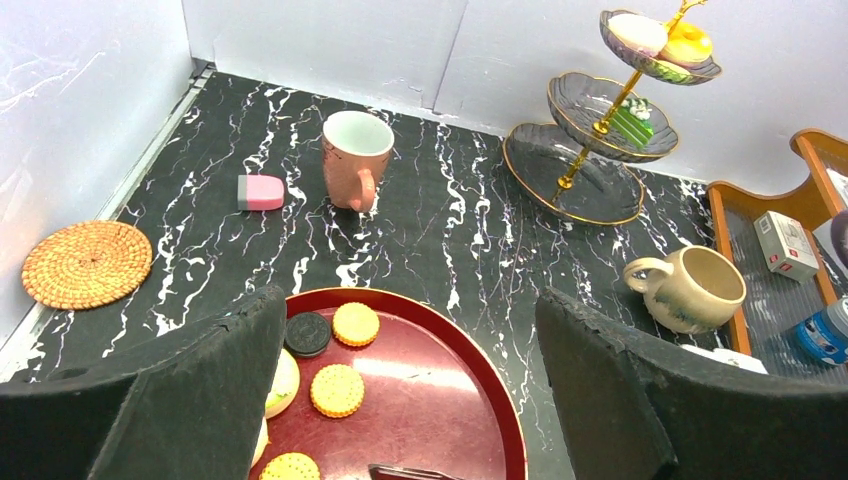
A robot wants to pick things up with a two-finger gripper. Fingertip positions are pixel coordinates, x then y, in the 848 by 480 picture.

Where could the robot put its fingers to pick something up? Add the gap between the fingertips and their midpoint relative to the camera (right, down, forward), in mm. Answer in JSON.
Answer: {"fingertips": [[227, 194], [293, 200]], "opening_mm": 76, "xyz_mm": [-189, -57, 526]}

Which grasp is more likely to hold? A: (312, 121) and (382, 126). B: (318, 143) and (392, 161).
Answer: B

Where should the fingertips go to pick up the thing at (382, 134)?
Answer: [[317, 158], [392, 160]]

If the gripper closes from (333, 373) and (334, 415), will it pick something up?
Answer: No

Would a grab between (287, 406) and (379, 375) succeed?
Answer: Yes

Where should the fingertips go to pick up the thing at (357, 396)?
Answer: [[298, 385], [374, 403]]

